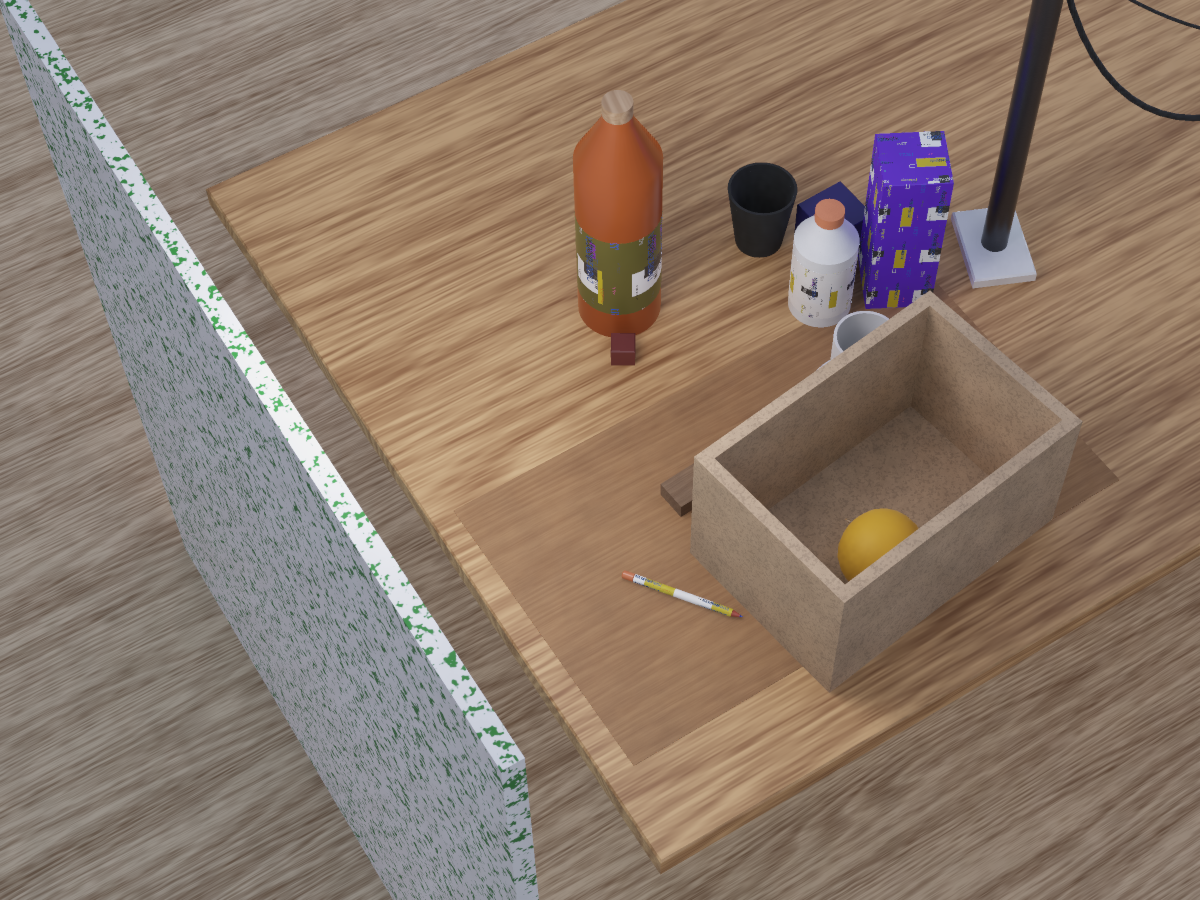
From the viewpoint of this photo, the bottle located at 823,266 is 7 feet away.
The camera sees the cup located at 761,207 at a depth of 7 feet.
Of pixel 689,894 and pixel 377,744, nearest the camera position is pixel 377,744.
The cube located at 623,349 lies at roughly 7 feet from the camera.
